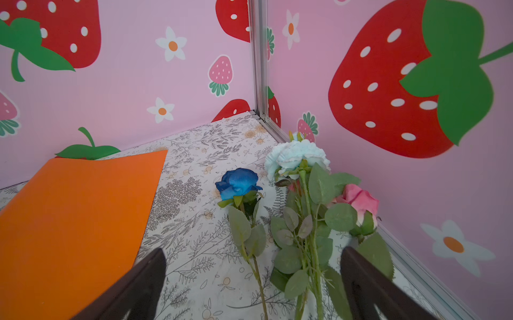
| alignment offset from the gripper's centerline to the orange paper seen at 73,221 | left 302 millimetres and down 144 millimetres |
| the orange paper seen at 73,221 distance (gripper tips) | 374 millimetres |
